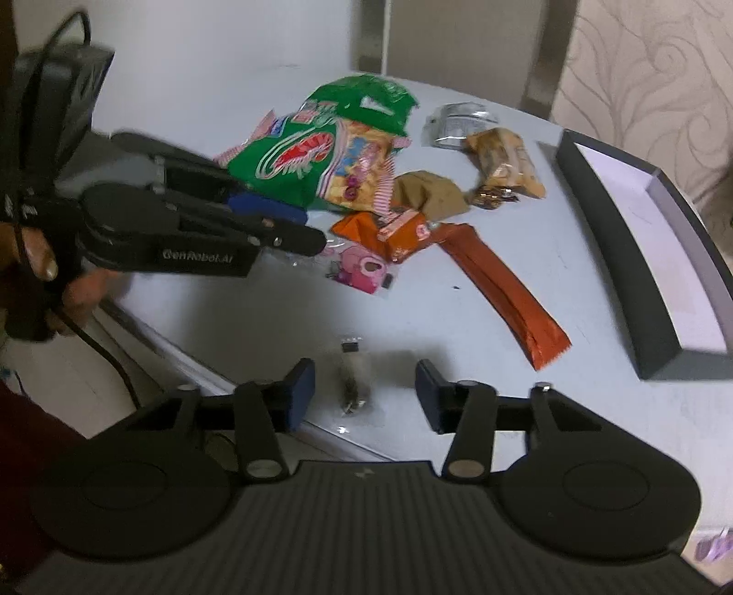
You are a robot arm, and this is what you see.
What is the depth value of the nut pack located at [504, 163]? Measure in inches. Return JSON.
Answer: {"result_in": 11.0}
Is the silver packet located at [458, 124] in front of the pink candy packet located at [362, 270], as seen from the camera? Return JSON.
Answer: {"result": false}
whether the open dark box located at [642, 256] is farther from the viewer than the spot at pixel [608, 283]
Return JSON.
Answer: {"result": false}
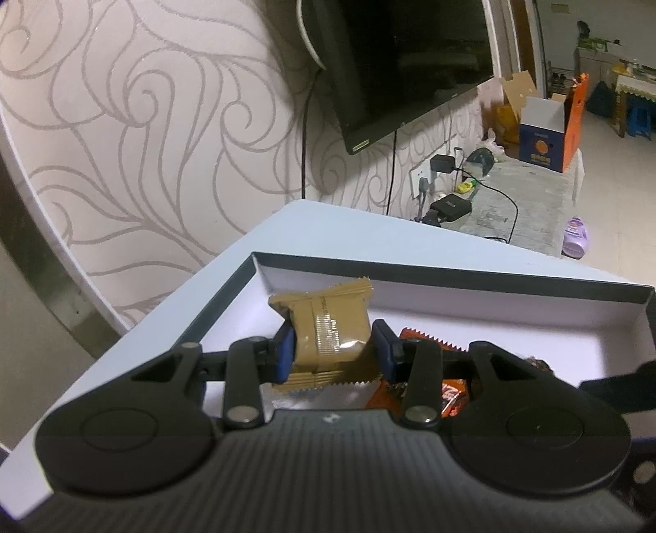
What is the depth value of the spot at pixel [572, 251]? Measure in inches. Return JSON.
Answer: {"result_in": 46.2}
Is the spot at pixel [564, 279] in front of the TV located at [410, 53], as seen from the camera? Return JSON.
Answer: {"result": true}
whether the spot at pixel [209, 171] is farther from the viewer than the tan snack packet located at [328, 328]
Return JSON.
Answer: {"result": true}
